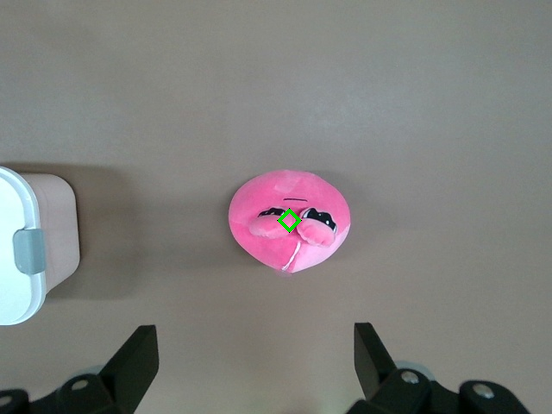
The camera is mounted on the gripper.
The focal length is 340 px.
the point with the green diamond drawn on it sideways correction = 0.028m right.
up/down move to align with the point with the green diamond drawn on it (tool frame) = 0.014m up.
